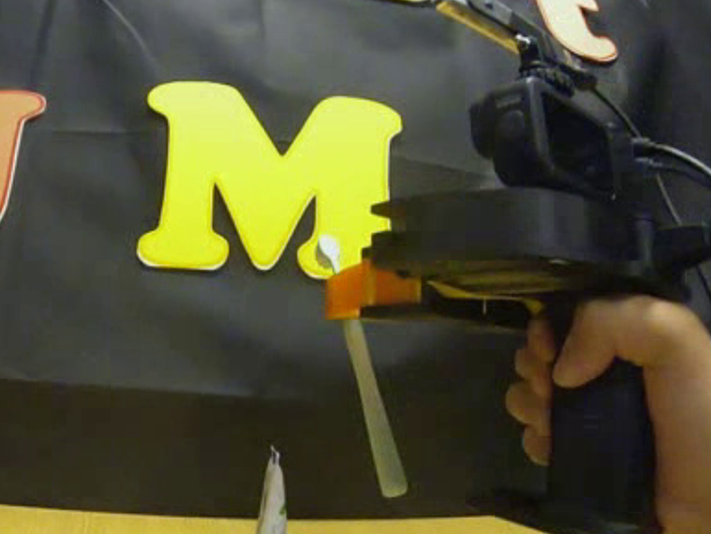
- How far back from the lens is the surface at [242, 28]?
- Somewhere near 32.1 inches.
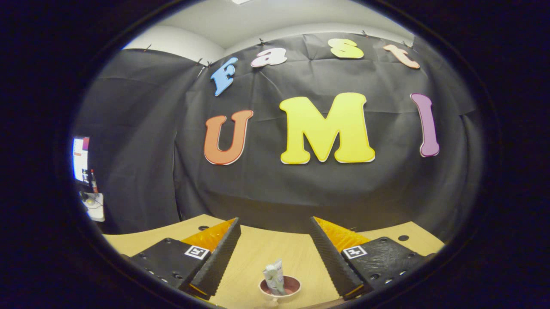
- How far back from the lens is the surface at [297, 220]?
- Somewhere near 19.8 inches.
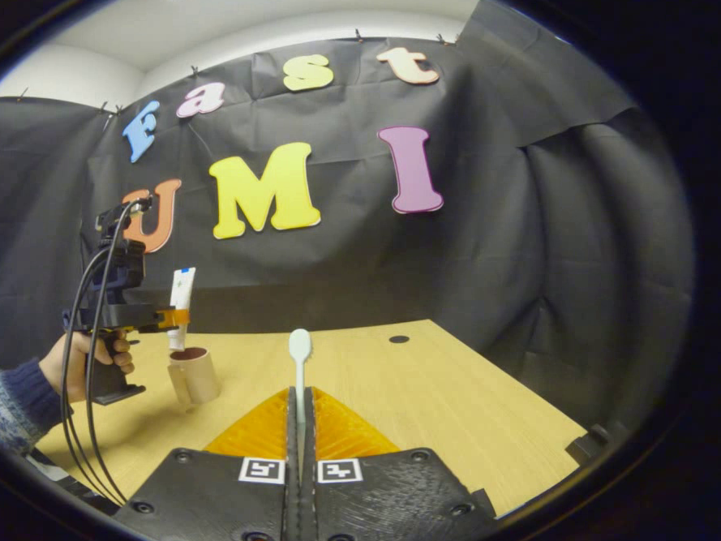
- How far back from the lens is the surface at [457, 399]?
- Somewhere near 13.3 inches.
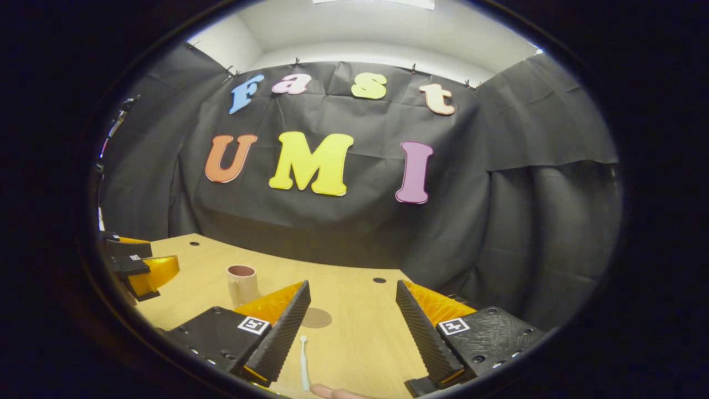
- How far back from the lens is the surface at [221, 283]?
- Somewhere near 14.4 inches.
